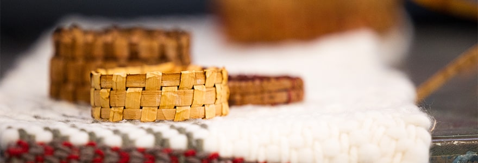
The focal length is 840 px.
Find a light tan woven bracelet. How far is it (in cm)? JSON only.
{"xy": [158, 93], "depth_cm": 36.8}
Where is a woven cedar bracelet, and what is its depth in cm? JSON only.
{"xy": [108, 55], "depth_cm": 45.0}
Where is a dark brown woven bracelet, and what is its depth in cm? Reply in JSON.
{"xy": [264, 89], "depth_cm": 43.1}
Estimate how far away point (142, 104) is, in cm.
37.0
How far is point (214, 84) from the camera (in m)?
0.382
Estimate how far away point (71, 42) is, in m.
0.451
